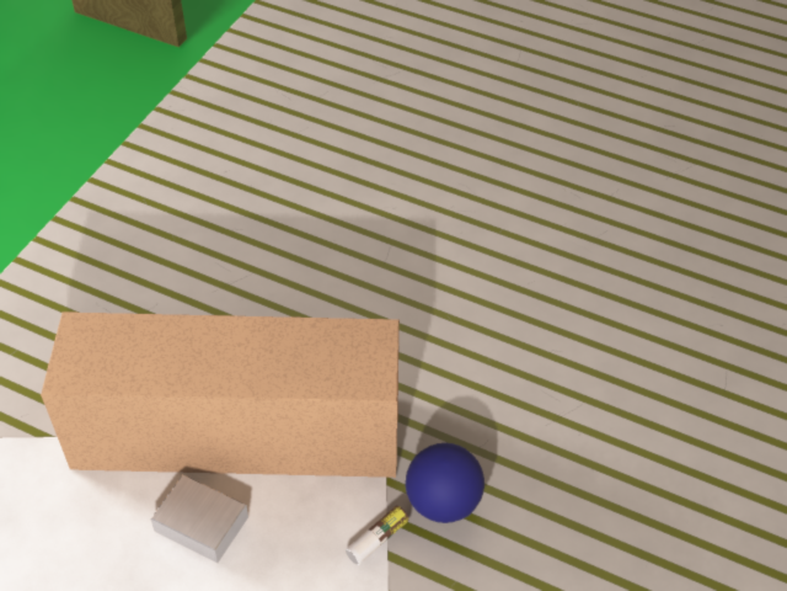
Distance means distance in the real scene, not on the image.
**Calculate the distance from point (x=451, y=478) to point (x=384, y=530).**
Around 6.4 cm

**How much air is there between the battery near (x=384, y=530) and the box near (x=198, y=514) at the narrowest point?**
Around 7.7 cm

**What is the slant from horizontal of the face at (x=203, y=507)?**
Around 0°

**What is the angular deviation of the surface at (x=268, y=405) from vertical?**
Around 1°

